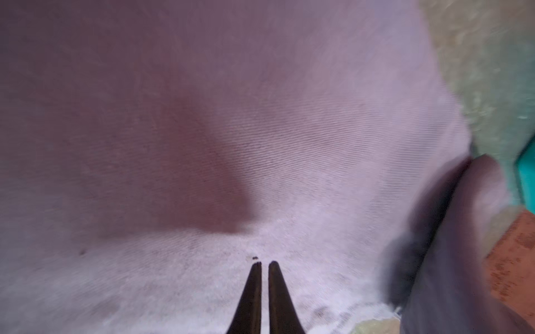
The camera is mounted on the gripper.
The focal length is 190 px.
**which direction should the robot hand go, and how much, to face the cloth located at (214, 135) straight on
In centimeters, please. Count right and down as positive.**
(-2.3, -6.0)

**how far ahead along the gripper direction is the cloth located at (214, 135)
In centimeters, please.**
2.3

